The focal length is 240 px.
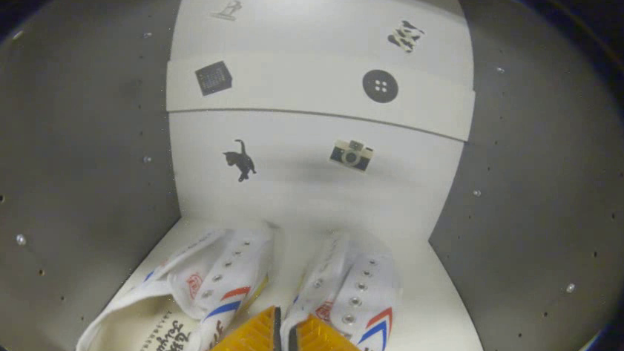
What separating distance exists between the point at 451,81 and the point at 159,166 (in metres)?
0.355

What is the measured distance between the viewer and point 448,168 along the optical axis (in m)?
0.262

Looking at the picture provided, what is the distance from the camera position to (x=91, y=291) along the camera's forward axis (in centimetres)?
10.3

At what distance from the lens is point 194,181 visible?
0.871 feet

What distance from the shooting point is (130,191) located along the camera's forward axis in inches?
6.92

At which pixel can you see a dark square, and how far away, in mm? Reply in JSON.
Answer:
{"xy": [214, 79], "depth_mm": 225}

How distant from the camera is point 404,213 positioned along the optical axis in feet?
0.930

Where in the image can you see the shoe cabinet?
(66, 165)

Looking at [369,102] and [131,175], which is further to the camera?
[369,102]

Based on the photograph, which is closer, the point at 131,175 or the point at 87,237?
the point at 87,237

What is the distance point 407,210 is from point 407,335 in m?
0.176

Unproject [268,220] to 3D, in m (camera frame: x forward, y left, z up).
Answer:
(0.285, 0.052, -0.062)

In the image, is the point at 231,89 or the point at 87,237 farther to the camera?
the point at 231,89

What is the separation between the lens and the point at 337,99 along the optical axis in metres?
0.238

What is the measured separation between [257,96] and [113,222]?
19.9 cm

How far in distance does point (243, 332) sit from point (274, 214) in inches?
7.62

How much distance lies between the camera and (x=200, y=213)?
281 millimetres

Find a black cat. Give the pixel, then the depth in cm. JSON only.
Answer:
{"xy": [240, 160], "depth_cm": 25.9}

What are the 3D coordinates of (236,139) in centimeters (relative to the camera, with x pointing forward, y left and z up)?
(25.1, 8.1, 4.7)

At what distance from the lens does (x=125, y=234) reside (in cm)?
16.5

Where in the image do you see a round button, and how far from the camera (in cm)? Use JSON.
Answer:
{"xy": [380, 85], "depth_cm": 23.2}

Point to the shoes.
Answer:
(184,308)

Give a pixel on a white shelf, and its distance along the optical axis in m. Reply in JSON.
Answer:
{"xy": [317, 93], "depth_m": 0.235}
